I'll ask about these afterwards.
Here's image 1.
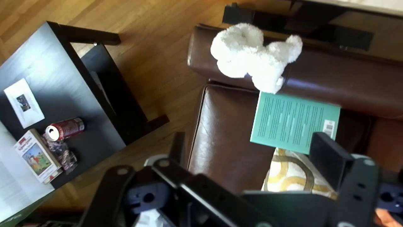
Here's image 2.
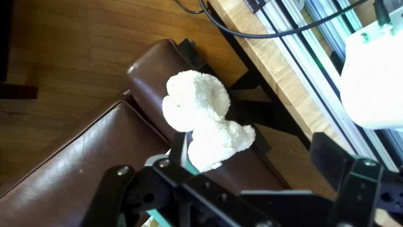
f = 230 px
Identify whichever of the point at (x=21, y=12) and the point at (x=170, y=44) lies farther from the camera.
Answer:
point at (x=21, y=12)
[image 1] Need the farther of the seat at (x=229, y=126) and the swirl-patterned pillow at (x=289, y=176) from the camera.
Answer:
seat
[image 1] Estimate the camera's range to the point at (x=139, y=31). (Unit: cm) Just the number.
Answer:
125.5
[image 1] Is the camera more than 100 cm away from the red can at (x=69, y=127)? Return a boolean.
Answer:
False
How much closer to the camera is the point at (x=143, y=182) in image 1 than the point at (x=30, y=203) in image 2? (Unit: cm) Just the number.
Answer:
46.1
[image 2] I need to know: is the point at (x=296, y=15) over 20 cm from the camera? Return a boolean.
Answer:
True
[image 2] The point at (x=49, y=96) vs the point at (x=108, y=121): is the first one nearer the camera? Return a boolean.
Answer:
False
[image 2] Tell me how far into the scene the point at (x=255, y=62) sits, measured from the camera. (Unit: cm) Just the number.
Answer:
38.8
